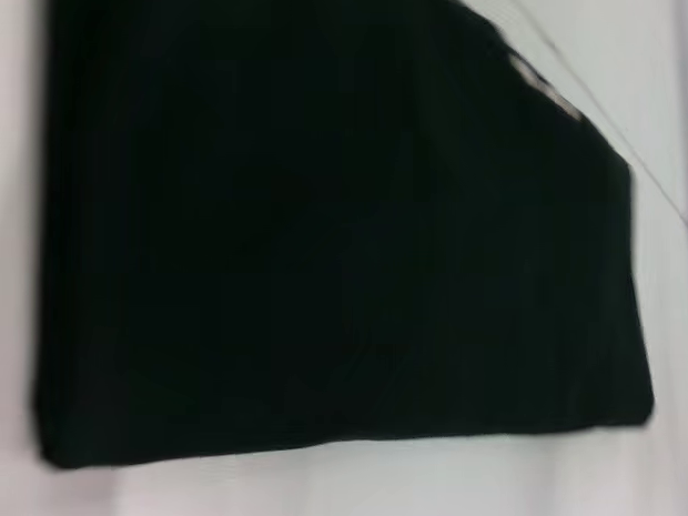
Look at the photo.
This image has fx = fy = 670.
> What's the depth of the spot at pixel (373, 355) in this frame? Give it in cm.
I'd say 27.4 centimeters.
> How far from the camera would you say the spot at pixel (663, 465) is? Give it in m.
Approximately 0.678 meters.
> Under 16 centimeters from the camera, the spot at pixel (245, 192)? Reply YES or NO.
NO.
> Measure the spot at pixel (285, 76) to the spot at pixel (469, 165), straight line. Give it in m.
It comes to 0.148 meters.
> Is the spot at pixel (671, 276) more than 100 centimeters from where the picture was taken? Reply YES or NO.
NO.
